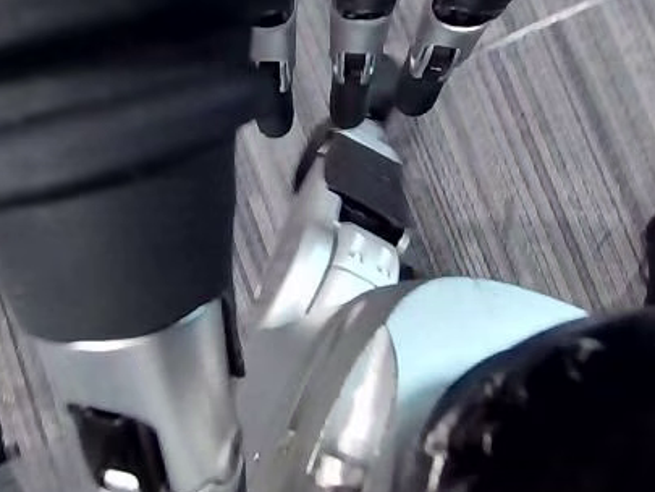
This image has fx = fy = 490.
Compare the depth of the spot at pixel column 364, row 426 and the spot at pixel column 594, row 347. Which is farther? Probably the spot at pixel column 364, row 426.
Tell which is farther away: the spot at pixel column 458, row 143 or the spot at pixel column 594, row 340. I'd go with the spot at pixel column 458, row 143.
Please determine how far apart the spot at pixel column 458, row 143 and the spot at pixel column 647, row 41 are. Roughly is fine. It comes to 9 in.
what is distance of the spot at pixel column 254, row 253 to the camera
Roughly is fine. Close to 23 in.
